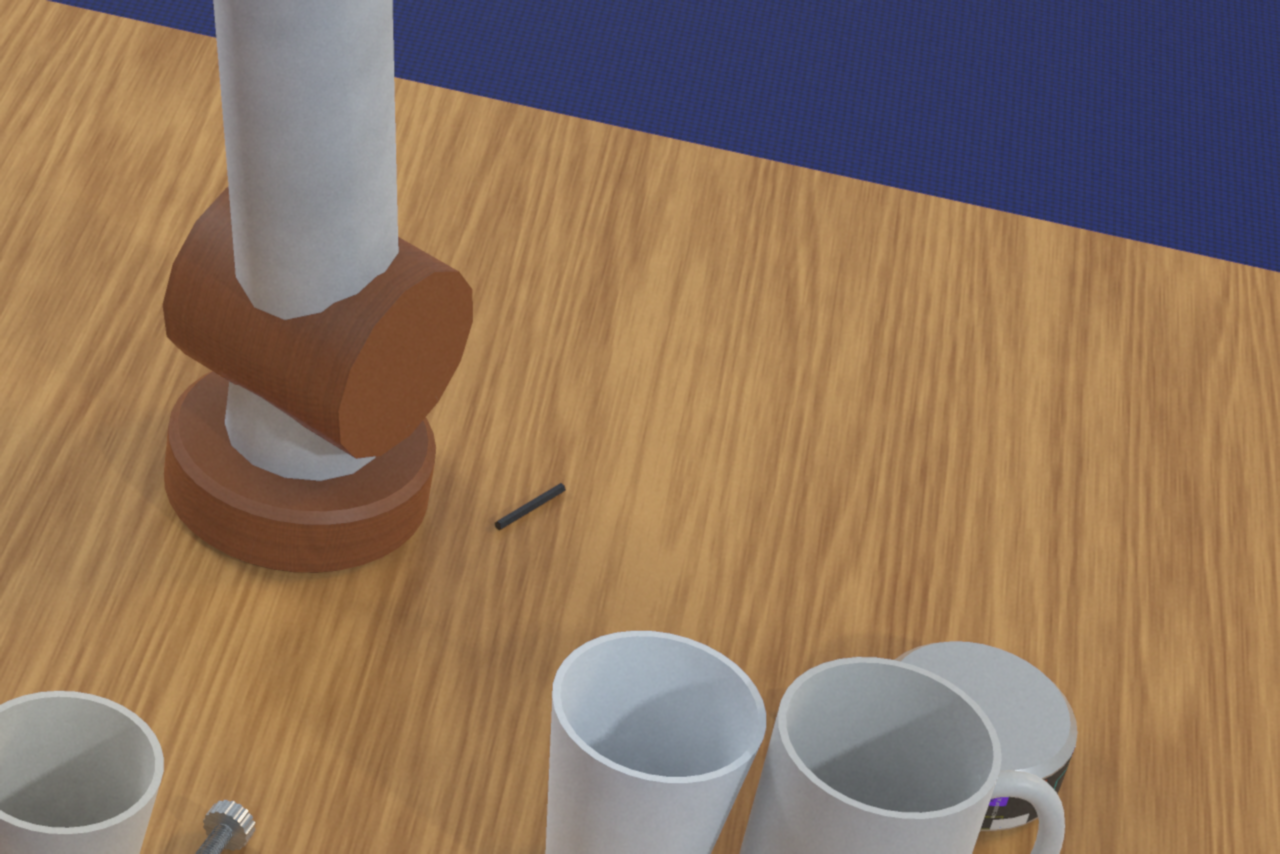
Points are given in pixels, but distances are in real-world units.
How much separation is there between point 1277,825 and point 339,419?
0.43m

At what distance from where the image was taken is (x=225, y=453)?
1.30 meters

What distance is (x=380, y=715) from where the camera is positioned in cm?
124.2

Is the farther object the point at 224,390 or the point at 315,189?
the point at 224,390

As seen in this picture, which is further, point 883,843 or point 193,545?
point 193,545

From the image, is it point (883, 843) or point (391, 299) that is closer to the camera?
point (883, 843)

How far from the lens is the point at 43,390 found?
136.9 centimetres

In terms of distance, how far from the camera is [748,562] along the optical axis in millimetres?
1359

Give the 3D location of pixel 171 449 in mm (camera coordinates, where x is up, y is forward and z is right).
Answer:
(-10, 1305, -202)

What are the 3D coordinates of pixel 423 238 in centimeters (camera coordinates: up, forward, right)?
(9.4, 151.3, -10.8)

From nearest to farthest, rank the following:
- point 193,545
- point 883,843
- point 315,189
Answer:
point 883,843, point 315,189, point 193,545

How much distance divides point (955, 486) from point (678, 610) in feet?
0.58

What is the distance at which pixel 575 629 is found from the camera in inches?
51.33

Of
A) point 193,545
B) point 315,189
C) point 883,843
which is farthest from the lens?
point 193,545

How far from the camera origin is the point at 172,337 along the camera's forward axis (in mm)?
1283

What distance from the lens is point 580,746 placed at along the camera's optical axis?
1102 millimetres

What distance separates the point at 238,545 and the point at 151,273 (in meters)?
0.21

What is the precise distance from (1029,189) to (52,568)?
2.11 metres

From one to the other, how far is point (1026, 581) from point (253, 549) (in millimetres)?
354

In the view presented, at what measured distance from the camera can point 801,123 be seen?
3284mm

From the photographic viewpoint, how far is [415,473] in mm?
1312

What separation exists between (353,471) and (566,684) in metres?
0.21

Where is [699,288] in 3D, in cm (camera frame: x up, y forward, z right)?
(7.0, 152.0, 3.0)
